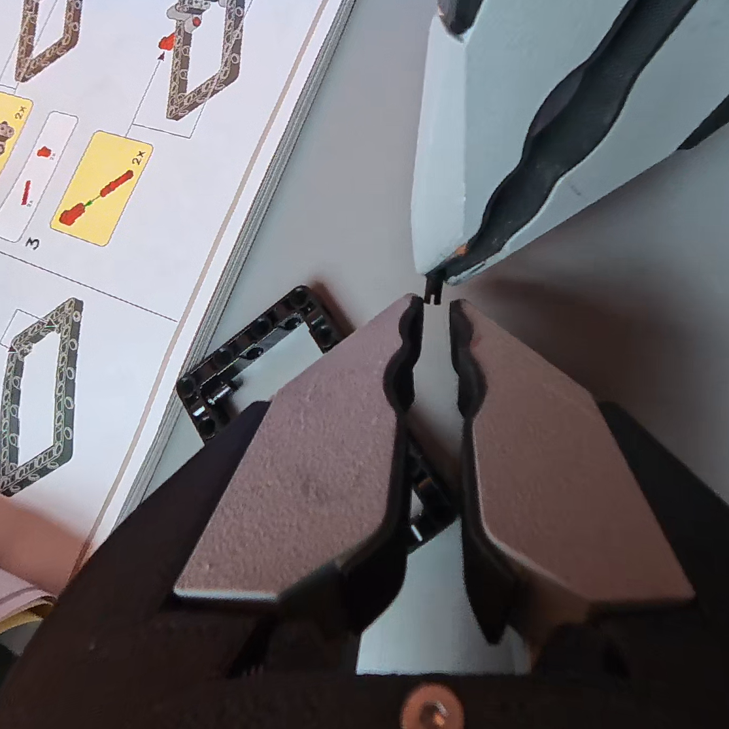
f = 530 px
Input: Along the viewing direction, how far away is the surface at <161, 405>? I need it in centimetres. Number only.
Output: 18.8
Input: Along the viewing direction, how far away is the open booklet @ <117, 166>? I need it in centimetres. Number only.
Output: 21.4
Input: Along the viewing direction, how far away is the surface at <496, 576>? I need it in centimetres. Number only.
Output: 6.9
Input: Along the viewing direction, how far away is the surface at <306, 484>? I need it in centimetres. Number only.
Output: 8.1
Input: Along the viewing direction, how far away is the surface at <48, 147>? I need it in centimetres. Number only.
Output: 22.9
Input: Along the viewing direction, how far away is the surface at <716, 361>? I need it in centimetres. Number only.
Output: 13.1
